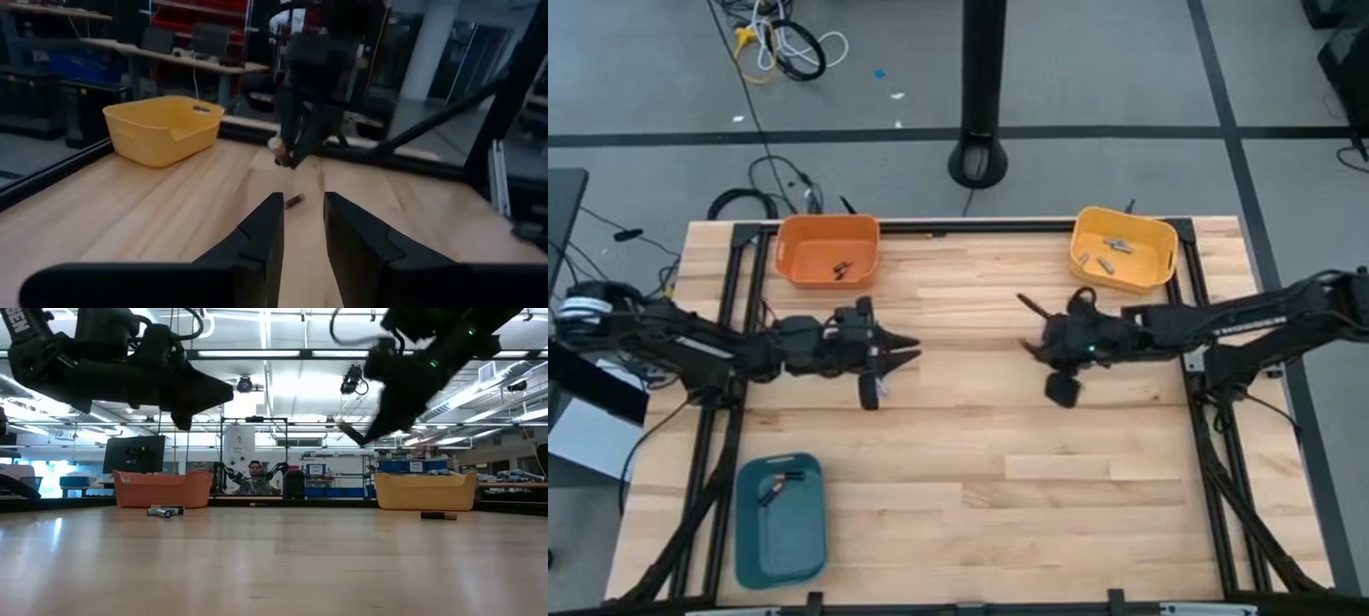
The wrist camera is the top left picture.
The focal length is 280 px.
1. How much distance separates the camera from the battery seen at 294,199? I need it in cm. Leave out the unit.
44.4
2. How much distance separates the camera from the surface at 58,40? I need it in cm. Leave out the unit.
285.0
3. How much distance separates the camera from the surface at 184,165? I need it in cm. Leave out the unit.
49.6
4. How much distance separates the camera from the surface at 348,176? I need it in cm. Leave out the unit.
55.6
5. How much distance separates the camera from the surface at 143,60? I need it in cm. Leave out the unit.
309.9
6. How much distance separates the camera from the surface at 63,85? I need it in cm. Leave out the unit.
215.2
